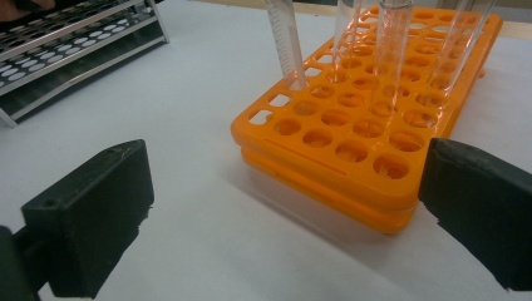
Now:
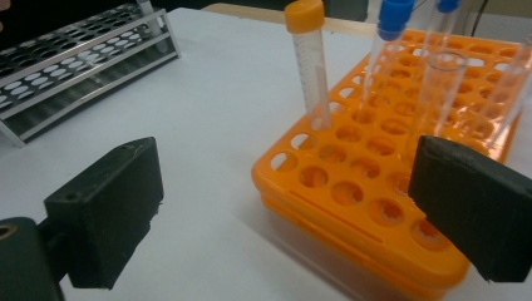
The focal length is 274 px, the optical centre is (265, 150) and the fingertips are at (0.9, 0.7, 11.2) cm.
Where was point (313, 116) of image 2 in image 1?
[289, 78]
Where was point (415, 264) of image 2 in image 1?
[375, 189]
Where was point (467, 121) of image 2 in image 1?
[429, 75]
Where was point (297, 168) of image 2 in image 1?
[273, 121]
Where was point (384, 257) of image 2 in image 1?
[347, 188]
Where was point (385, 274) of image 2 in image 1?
[353, 209]
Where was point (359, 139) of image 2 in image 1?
[331, 95]
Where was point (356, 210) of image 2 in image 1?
[325, 150]
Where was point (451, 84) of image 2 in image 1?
[401, 26]
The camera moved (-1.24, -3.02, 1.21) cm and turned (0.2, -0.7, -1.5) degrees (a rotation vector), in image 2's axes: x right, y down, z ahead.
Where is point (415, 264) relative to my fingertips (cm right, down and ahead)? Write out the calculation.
Match in image 1: (375, 189)
Lens distortion: small
Corrected for the turn = (375, 189) rotated by (-0.2, 0.7, 1.5) degrees = (378, 193)
Parallax in y = 193 - 264 = -71 px
Pixels from centre = 193 - 150 = 43 px
Depth = (focal length × move down - pixels from centre × move ahead) / parallax = (274 × (-3.02) - 43 × 1.21) / (-71) = (-827.48 - 52.03) / (-71) = -879.51 / (-71) = 12.4 cm
Right of the camera = (x - centre x) × depth / focal length = (415 - 265) × 12.4 / 274 = 6.8 cm
Down from the camera = (y - centre y) × depth / focal length = (264 - 150) × 12.4 / 274 = 5.2 cm
From the fingertips = (right, down, depth) - fingertips = (6.8, 5.2, 12.4) - (0.9, 0.7, 11.2) = (5.9, 4.5, 1.2) cm
Between the fingers? no
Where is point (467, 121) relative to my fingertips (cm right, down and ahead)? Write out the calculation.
Match in image 1: (429, 75)
Lens distortion: small
Corrected for the turn = (429, 75) rotated by (-0.2, 0.7, 1.5) degrees = (435, 80)
Parallax in y = 80 - 121 = -41 px
Pixels from centre = 80 - 150 = -70 px
Depth = (focal length × move down - pixels from centre × move ahead) / parallax = (274 × (-3.02) - (-70) × 1.21) / (-41) = (-827.48 - (-84.7)) / (-41) = -742.78 / (-41) = 18.1 cm
Right of the camera ≈ 13.5 cm
Down from the camera ≈ -2.0 cm
From the fingertips = (right, down, depth) - fingertips = (13.5, -2.0, 18.1) - (0.9, 0.7, 11.2) = (12.6, -2.7, 6.9) cm
Between the fingers? no
